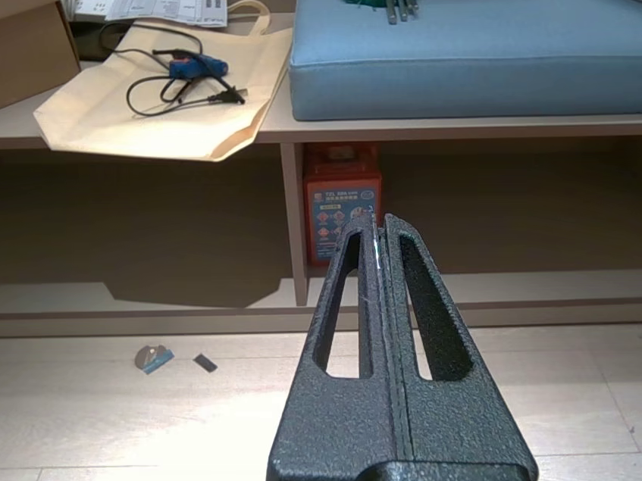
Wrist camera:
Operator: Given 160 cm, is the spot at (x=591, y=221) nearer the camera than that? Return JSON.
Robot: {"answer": true}
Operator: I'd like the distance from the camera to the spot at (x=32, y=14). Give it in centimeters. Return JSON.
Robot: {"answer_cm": 71.4}
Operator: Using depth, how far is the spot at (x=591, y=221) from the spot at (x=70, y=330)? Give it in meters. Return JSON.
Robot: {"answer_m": 1.060}
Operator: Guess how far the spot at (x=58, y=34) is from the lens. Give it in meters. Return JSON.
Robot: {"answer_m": 0.753}
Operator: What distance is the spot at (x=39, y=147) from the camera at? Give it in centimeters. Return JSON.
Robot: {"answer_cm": 66.7}
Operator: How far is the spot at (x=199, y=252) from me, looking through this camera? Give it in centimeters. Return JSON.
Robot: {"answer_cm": 99.2}
